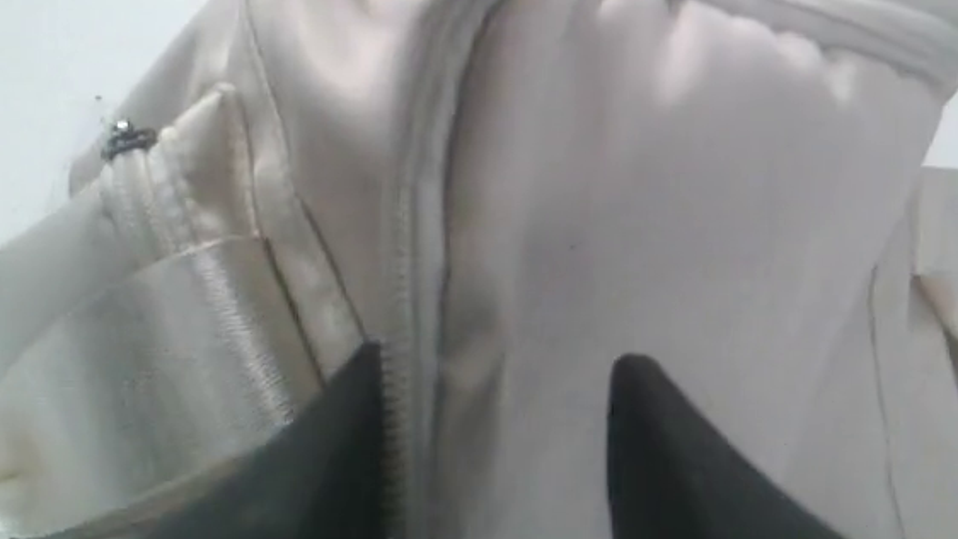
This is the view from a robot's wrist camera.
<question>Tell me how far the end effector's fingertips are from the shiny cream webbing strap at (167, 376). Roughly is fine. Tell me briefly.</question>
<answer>I estimate 67 mm.</answer>
